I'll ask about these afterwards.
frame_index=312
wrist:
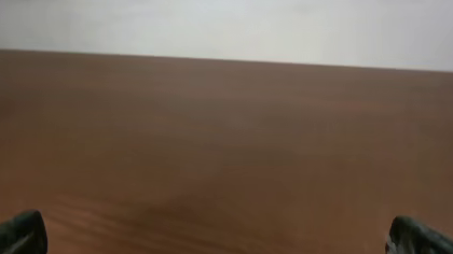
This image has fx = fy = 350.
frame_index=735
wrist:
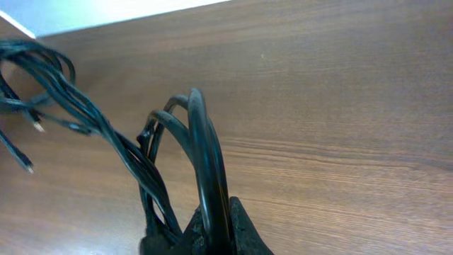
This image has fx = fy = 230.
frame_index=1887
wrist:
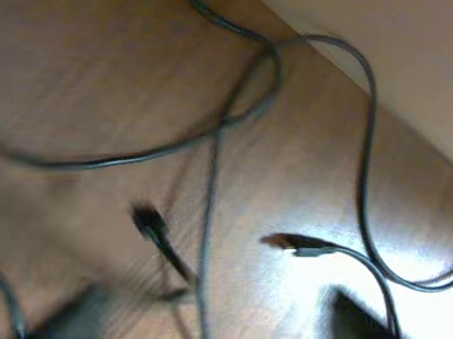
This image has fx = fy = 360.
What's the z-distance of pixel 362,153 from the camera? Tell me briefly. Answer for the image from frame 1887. 13.2 inches.
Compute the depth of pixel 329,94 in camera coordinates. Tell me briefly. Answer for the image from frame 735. It's about 16.0 inches away.
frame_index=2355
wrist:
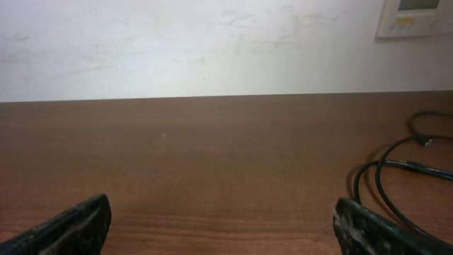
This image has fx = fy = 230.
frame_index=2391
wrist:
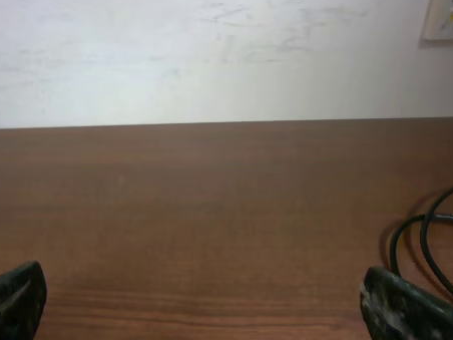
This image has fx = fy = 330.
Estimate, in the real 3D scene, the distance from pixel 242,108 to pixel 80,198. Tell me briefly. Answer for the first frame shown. Looks like 9.8 inches.
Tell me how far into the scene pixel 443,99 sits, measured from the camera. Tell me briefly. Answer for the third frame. 11.7 inches or so.
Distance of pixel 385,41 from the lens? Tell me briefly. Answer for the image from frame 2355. About 21.3 inches from the camera.
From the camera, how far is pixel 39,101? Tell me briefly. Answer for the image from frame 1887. I'd say 10.2 inches.
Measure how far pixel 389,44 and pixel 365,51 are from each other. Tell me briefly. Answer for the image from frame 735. I'd say 1.5 inches.
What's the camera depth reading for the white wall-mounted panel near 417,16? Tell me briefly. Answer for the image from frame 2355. Estimated at 19.8 inches.
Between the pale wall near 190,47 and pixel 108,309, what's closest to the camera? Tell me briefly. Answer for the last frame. It looks like pixel 108,309 is nearer.
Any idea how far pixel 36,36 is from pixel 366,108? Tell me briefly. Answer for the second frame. It's about 43.3 inches.
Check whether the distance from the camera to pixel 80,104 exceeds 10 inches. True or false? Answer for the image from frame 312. true
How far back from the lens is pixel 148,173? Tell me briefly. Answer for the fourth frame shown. Around 14.6 inches.
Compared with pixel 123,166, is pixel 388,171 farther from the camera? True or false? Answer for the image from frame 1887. true
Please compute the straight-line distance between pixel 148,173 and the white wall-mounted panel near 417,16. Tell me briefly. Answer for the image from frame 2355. Roughly 25.5 inches.
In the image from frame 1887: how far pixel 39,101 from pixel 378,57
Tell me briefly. I'd say 10.7 inches.
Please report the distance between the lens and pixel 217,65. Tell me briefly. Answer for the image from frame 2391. Depth: 22.5 inches.
